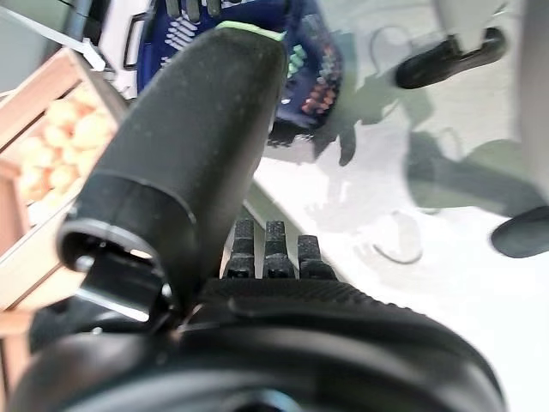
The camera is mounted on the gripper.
**Question:** From where the camera is, is the spot at (277, 15) the more distant one compared to the spot at (449, 61)?
**Answer:** Yes

**Question:** How far does the camera sit from the spot at (516, 133)?
**Answer:** 42.0 centimetres

**Question:** Nearer to camera: the spot at (416, 65), or the spot at (170, 45)?
**Answer:** The spot at (416, 65)

**Question:** Please report the distance between the lens and the spot at (413, 76).
**Answer:** 51.5 centimetres

**Question:** So how far away from us is the spot at (296, 85) in this picture?
**Answer:** 46.2 centimetres

**Question:** Estimate the true distance between the spot at (449, 61) and the spot at (296, 85).
**Answer:** 29.5 centimetres

